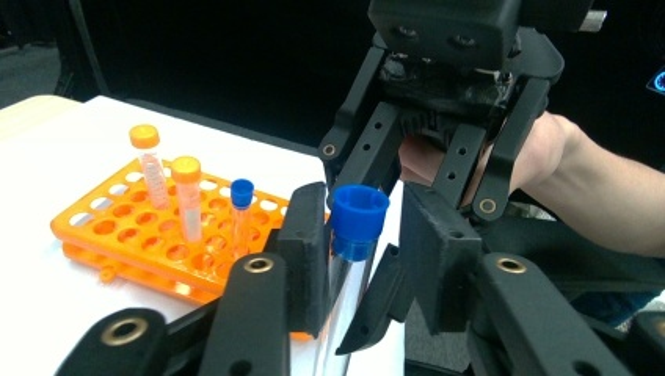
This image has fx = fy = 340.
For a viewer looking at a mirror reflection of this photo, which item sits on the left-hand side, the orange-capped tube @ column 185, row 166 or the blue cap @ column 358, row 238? the blue cap
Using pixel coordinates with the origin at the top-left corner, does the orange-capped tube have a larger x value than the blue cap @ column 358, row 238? no
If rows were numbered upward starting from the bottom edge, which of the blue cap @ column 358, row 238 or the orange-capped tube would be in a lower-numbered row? the blue cap
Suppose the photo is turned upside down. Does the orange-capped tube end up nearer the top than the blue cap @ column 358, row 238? no
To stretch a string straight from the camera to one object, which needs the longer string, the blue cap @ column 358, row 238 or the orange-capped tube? the orange-capped tube
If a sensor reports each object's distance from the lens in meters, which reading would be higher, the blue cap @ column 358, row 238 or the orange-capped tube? the orange-capped tube
